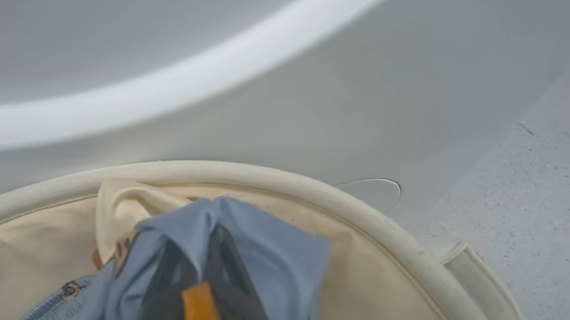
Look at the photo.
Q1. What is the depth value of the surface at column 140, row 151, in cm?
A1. 20.6 cm

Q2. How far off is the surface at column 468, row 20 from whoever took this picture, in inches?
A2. 7.8 in

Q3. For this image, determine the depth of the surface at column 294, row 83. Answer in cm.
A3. 20.0 cm

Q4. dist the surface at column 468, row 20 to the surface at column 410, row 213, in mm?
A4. 225 mm

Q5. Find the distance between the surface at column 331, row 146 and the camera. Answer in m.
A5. 0.253 m

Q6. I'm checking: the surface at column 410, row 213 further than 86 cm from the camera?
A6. Nope

